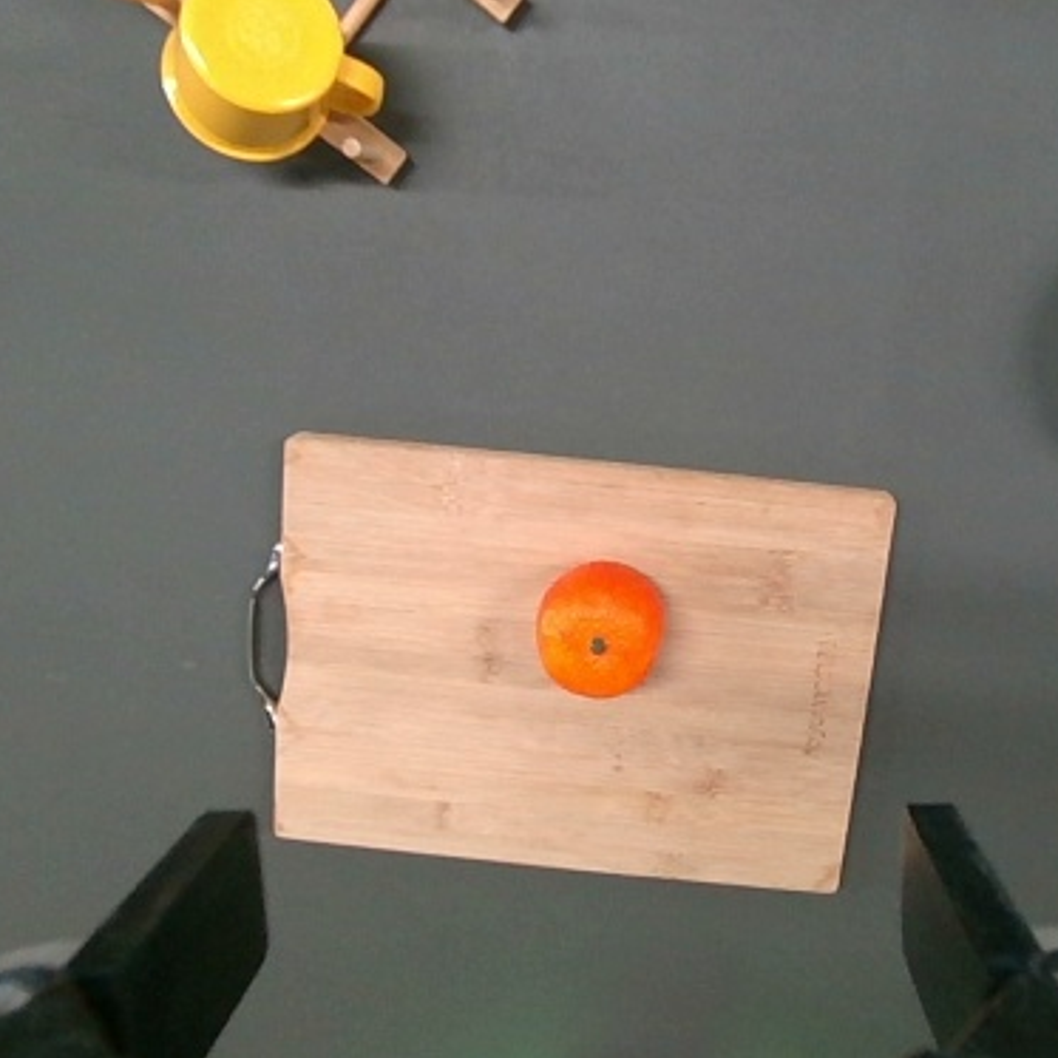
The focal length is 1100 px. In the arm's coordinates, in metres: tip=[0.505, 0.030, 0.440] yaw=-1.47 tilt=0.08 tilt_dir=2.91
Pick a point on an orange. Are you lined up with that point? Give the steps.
Orange: at (599, 628)
Spot straight below the gripper: (658, 444)
Gap right in the image ≈ -0.028 m
Gap up in the image ≈ -0.082 m
Image right, in the arm's axes = (cos(yaw), sin(yaw)) = (cos(-1.47), sin(-1.47)) = (0.101, -0.995)
Image up, in the arm's axes = (-sin(yaw), cos(yaw)) = (0.995, 0.101)
Move = gap right × image right + gap up × image up = -0.028 × (0.101, -0.995) + (-0.082) × (0.995, 0.101) = (-0.084, 0.020) m
New position = tip + move = (0.505, 0.030) + (-0.084, 0.020) = (0.421, 0.050) m
Length of the move = √((-0.084)² + 0.020²) = 0.086 m
Lined up (within 0.02 m)? 0.086 ≥ 0.02, so no
